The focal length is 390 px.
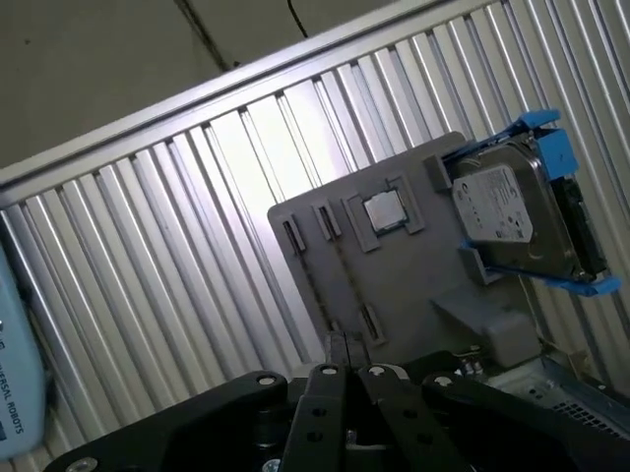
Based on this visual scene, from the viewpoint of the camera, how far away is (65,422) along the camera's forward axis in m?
0.395

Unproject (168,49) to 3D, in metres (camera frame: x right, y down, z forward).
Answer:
(-0.427, -0.555, 1.119)

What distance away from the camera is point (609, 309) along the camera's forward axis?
0.391 metres

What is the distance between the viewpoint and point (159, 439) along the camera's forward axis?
8.3 cm

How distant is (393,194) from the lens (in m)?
0.364

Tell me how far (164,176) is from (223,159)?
2.40 inches

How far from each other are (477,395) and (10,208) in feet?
1.479

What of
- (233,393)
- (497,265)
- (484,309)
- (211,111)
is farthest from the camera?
(211,111)

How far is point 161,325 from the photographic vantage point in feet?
1.280

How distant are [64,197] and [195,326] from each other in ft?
0.607

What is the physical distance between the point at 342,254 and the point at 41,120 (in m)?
1.181

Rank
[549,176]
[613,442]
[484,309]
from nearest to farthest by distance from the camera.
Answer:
1. [613,442]
2. [549,176]
3. [484,309]

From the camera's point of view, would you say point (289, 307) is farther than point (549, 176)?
Yes

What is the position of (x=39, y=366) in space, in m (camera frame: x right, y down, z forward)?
(-0.263, 0.120, 0.366)

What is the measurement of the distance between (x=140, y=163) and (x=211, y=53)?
876 millimetres

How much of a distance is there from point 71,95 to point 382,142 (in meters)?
1.131

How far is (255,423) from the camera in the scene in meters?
0.105

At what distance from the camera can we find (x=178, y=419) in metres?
0.091

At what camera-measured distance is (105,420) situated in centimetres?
39.5

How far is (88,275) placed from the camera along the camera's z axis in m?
0.386

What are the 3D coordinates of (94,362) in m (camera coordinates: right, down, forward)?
(-0.225, 0.124, 0.392)

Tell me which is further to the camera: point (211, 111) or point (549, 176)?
point (211, 111)

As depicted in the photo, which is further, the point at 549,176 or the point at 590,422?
the point at 590,422
